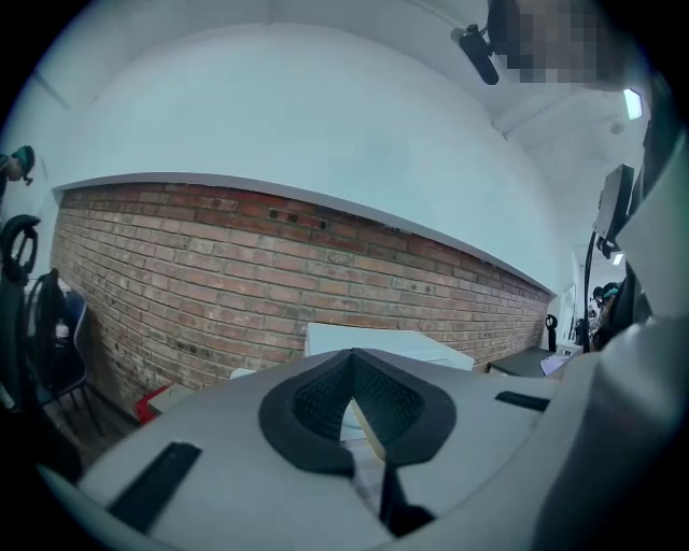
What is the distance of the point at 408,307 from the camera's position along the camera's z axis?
70.8cm

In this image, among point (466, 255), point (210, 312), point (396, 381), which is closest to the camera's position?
point (396, 381)

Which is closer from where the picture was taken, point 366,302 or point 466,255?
point 366,302

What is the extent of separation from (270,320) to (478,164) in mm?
1405

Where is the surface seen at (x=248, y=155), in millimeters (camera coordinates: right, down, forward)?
(-328, -391, 423)

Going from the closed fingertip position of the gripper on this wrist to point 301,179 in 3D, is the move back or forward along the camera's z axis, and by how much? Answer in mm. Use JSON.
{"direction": "forward", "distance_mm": 359}

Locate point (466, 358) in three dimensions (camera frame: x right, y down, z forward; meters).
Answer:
(0.367, 0.265, 0.396)

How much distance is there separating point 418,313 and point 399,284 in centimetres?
17.6

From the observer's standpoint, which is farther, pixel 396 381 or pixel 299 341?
pixel 299 341

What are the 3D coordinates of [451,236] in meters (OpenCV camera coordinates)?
(0.448, -0.155, 0.617)

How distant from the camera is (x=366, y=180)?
1.723 ft

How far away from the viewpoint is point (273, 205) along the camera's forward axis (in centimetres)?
57.9

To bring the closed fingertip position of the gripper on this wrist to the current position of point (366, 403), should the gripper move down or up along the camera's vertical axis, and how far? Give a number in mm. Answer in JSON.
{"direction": "down", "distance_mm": 31}

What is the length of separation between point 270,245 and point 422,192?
63.5 cm

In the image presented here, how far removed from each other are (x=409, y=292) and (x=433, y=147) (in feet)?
2.37

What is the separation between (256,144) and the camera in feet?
1.41

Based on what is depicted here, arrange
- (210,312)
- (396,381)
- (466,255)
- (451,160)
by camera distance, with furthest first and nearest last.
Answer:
(466,255) → (451,160) → (210,312) → (396,381)

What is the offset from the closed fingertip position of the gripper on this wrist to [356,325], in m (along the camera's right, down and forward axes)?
(0.034, 0.164, 0.534)

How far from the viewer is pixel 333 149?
49.8cm

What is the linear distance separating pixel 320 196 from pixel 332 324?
0.47 metres

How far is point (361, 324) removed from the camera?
0.65 metres

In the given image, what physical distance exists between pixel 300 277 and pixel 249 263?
0.666 ft

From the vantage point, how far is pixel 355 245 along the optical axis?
2.148ft

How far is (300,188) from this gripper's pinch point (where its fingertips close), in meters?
0.50

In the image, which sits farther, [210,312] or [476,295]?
[476,295]

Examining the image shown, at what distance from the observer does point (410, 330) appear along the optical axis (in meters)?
0.66

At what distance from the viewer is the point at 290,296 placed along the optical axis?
0.58m
